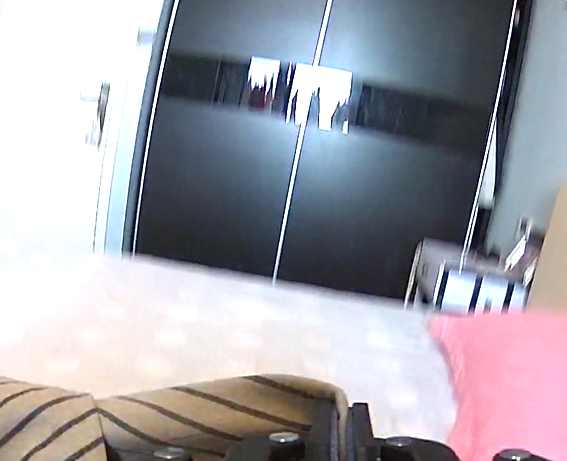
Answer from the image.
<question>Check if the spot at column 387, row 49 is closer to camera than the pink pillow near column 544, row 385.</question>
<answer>no</answer>
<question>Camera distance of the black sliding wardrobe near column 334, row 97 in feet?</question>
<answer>8.4 feet</answer>
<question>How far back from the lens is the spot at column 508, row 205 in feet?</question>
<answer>7.8 feet</answer>
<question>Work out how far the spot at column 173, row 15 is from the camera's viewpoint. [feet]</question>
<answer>8.3 feet</answer>
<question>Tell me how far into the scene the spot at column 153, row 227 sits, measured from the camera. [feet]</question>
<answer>8.9 feet</answer>
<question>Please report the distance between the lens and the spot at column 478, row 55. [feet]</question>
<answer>8.0 feet</answer>
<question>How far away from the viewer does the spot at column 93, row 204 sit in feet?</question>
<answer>8.6 feet</answer>
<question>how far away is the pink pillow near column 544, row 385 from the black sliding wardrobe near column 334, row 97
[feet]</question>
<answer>6.5 feet</answer>
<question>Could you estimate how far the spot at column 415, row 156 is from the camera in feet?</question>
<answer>8.4 feet</answer>
